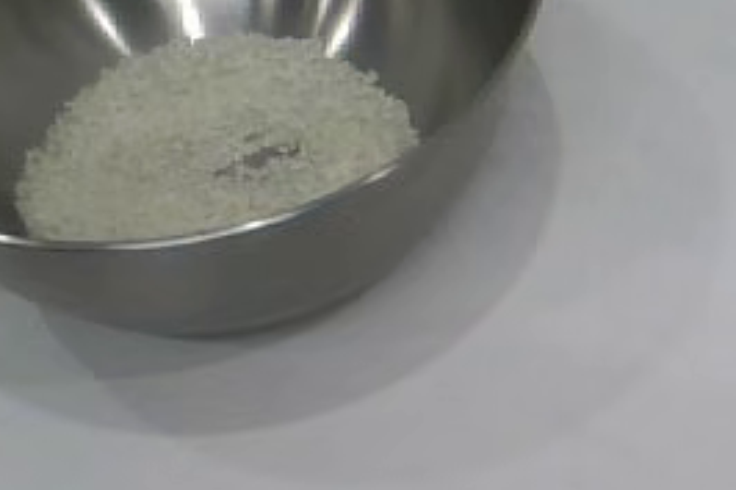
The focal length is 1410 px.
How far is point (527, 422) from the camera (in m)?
0.30
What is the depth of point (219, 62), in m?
0.35
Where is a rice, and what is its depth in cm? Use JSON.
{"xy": [233, 128], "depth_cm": 33.9}
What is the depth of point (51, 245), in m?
0.25
